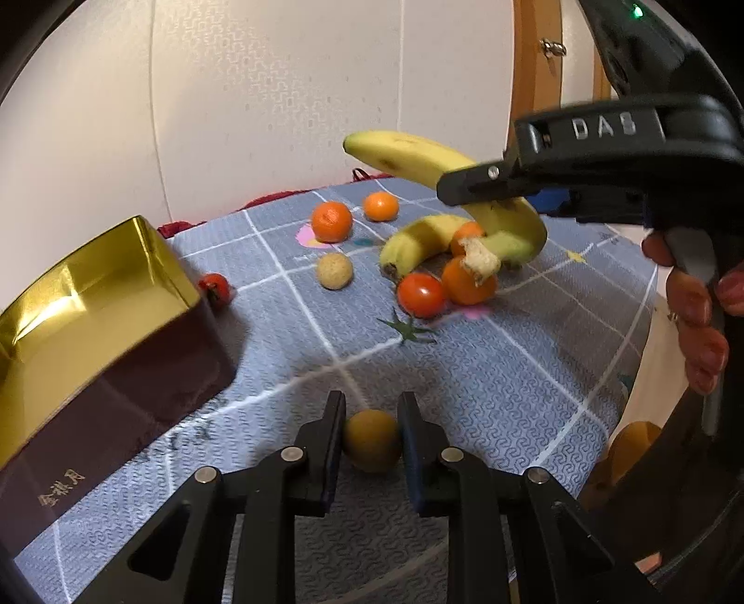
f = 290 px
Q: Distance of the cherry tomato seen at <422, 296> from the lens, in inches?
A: 6.8 in.
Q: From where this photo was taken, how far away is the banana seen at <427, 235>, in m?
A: 0.231 m.
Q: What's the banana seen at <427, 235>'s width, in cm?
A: 3.3 cm.
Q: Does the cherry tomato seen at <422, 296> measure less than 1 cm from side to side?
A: No.
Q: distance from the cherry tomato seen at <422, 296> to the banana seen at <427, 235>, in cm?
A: 8.3 cm.
